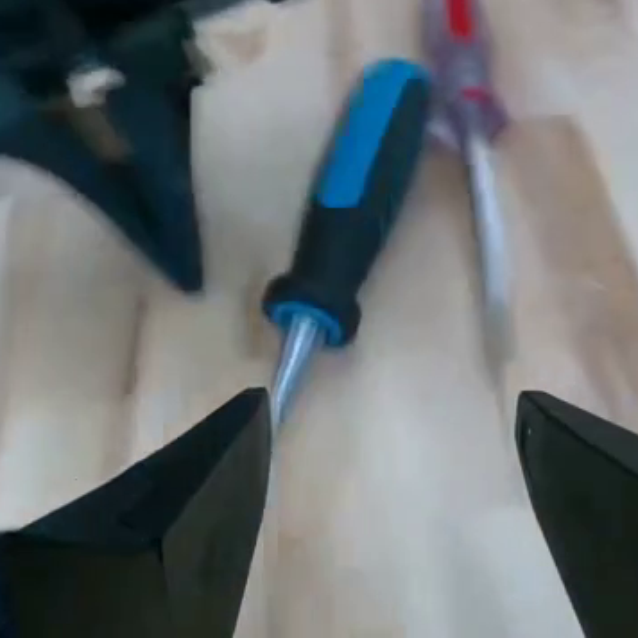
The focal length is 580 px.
[INFO] finger-to-red-handled screwdriver at <459, 101> gap (centimeters): 19
